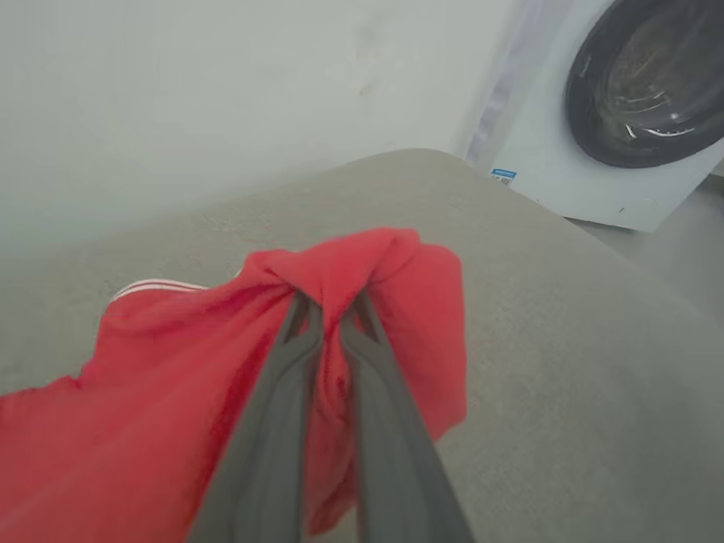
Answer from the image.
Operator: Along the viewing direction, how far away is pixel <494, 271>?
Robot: approximately 0.373 m
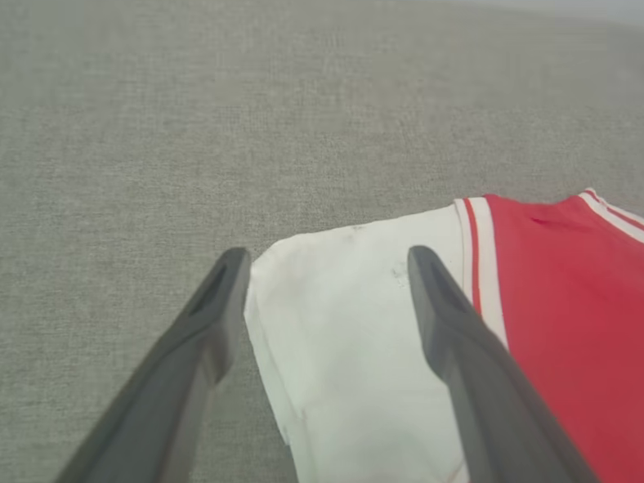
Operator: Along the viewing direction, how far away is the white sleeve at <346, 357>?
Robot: approximately 0.184 m
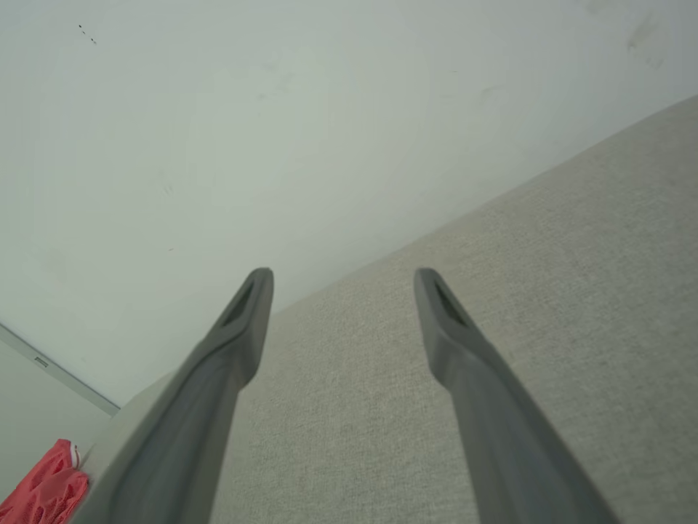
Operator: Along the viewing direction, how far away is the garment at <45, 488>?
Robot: approximately 0.460 m
